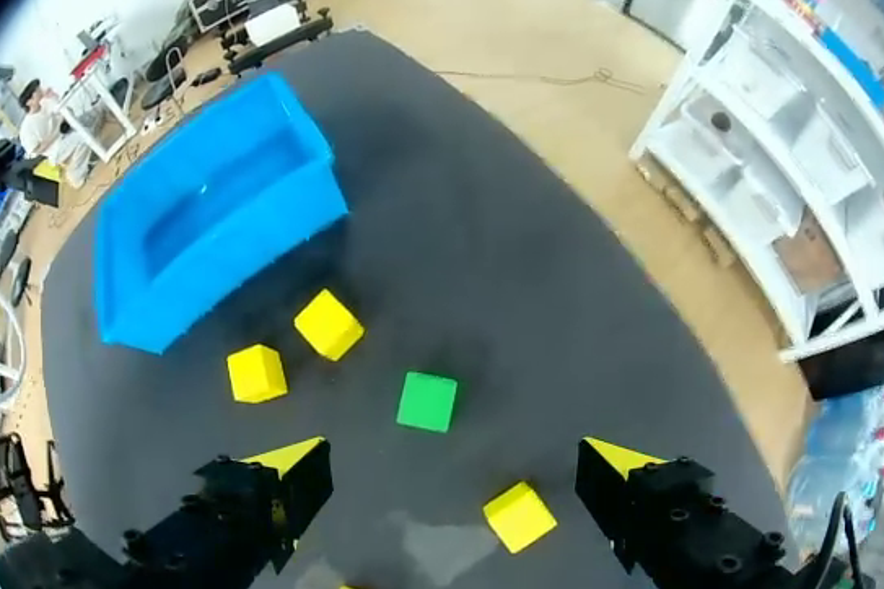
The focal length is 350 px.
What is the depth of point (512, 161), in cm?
27.0
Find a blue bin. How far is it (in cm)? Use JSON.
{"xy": [236, 187], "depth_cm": 25.9}
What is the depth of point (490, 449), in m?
0.208
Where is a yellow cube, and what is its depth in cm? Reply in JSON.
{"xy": [518, 514], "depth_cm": 17.1}
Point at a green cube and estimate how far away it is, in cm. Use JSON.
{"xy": [428, 396], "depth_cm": 19.0}
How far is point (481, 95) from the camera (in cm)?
123.3
